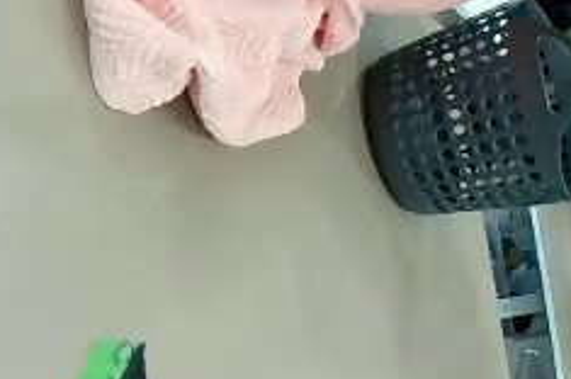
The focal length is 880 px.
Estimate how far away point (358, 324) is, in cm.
82.6
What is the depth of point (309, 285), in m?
0.760
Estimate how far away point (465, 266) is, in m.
1.154
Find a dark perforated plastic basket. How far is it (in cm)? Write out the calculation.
Position in the image: (477, 108)
Edge pixels: (454, 27), (527, 205)
Size in pixels = sqrt((527 - 454)^2 + (205 - 27)^2) = 192 px
True size: about 20.5 cm
Depth = focal length * true size / size in pixels = 880 * 20.5 / 192 = 94.0 cm
